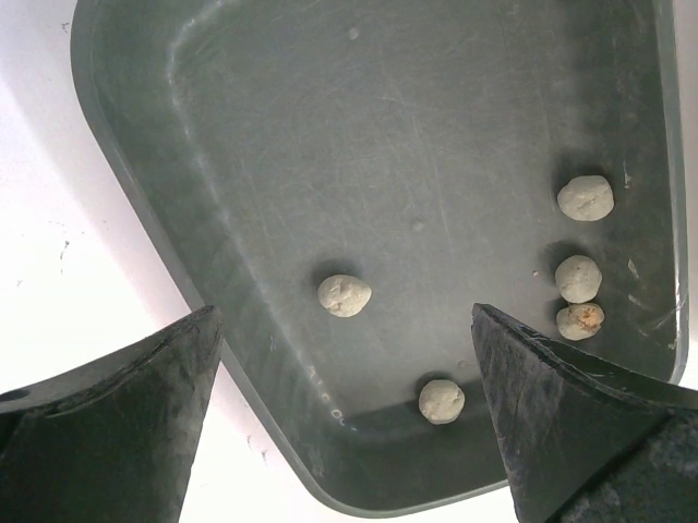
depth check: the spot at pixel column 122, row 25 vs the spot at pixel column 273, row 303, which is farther The spot at pixel column 273, row 303.
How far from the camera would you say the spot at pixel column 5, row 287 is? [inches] 10 inches.
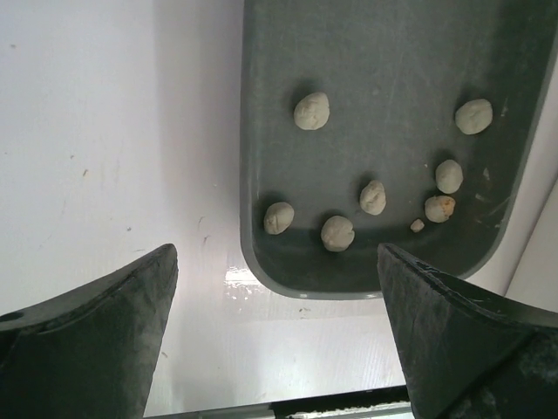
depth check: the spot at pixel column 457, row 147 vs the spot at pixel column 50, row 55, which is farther The spot at pixel column 457, row 147.
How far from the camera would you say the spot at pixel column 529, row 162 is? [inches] 15 inches.
